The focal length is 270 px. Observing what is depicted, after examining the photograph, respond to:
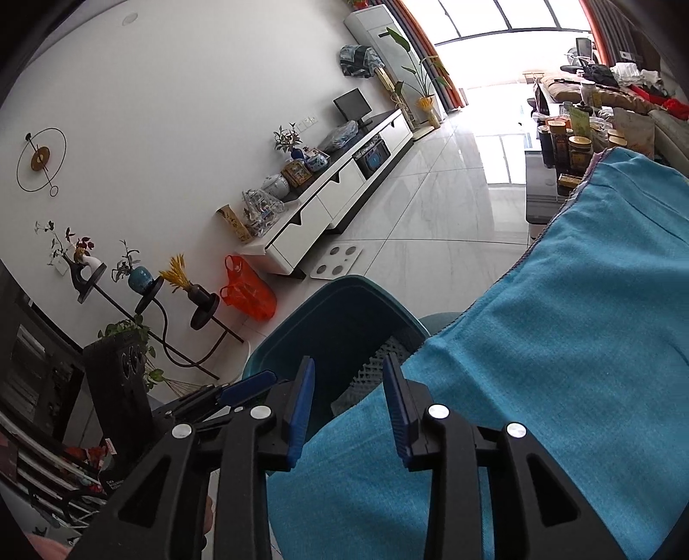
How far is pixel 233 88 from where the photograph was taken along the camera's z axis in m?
1.319

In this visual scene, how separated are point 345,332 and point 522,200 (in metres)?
1.368

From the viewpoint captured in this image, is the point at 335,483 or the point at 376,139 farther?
the point at 376,139

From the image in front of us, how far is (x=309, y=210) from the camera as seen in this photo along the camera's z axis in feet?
5.174

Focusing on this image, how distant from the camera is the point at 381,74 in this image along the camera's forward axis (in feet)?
6.580

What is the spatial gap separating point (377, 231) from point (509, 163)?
3.500ft

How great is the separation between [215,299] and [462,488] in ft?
4.888

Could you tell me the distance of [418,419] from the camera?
77 millimetres

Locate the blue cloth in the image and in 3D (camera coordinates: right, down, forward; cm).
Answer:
[560, 323], at (11.1, 1.3, 10.5)

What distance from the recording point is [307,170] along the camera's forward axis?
5.501 feet

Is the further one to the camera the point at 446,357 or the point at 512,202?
the point at 512,202

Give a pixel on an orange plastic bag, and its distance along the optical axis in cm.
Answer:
(250,293), 146.9 cm

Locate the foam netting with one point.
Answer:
(370, 374)

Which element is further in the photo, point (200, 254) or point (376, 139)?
point (376, 139)

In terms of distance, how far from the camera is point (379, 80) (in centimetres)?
226.0

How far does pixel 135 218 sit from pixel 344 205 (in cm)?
138.6

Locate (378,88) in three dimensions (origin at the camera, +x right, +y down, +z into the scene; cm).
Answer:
(35.5, -235.2, 226.2)

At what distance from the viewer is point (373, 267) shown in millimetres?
1377

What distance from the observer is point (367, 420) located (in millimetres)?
133

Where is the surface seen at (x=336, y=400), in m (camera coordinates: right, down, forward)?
(-0.016, 0.152, 0.376)

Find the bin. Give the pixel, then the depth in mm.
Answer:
[340, 319], 329 mm

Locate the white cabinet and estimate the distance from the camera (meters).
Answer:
(332, 209), 1.695 meters
